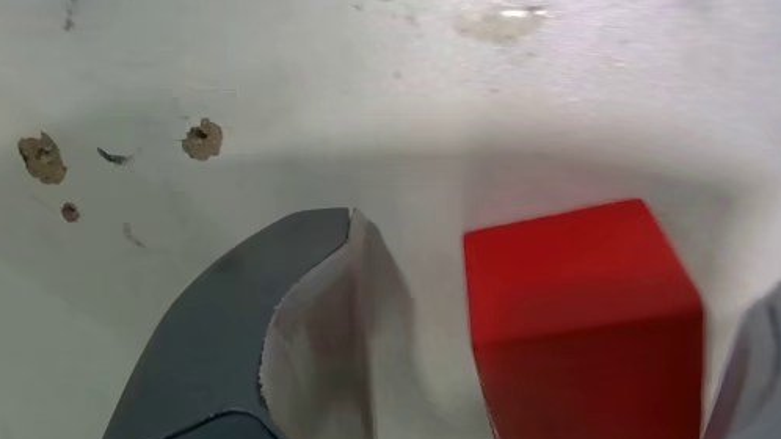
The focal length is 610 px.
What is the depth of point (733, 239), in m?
0.134
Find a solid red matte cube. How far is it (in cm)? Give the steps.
Pixel: (585, 304)
Edge pixels: (475, 352), (703, 319)
Size in pixels = sqrt((703 - 475)**2 + (352 - 319)**2) = 230 px
Real size ~ 3.9 cm
Distance = focal length * real size / size in pixels = 610 * 3.9 / 230 = 10.3 cm
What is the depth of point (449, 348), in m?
0.160
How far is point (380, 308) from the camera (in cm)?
15.4
